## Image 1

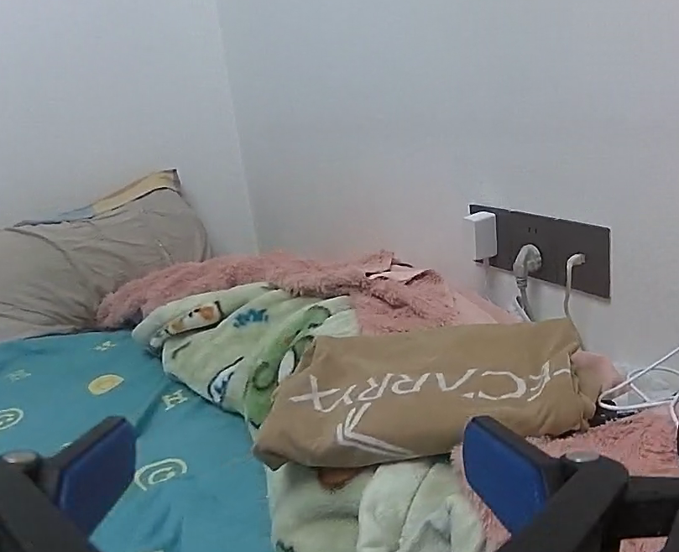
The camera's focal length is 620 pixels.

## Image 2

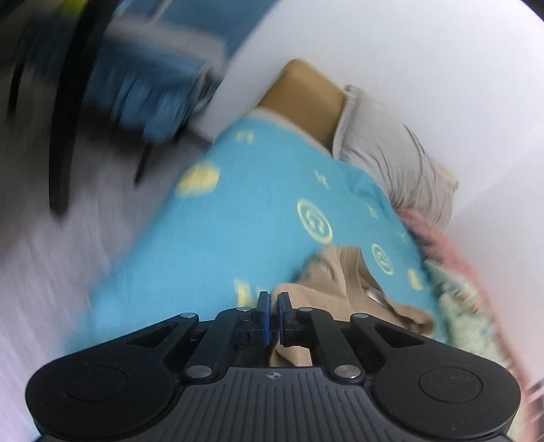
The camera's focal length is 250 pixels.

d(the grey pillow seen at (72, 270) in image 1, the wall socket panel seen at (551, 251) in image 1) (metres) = 1.039
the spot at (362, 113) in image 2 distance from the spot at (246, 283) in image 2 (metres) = 0.710
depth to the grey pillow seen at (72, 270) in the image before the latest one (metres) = 1.331
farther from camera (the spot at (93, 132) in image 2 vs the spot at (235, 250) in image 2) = spot at (93, 132) in image 2
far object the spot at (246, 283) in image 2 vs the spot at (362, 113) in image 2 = spot at (362, 113) in image 2
